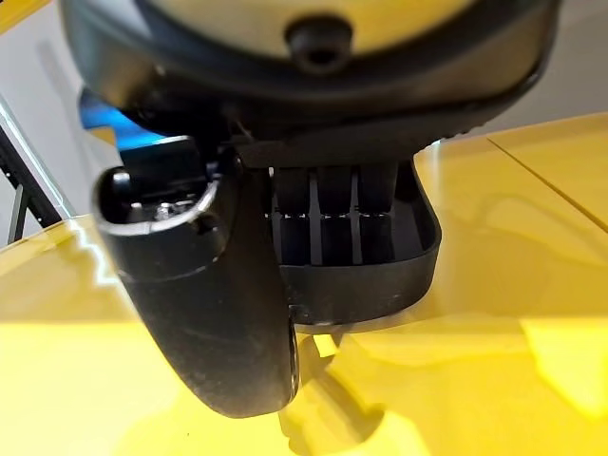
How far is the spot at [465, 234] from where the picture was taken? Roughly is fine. Roughly 19 cm
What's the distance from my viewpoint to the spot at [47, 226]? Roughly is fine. Roughly 66 cm
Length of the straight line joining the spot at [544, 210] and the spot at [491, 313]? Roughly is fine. Roughly 11 cm
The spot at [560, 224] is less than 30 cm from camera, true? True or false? True
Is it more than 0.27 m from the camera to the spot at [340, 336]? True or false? False
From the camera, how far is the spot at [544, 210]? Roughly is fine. Roughly 19 cm
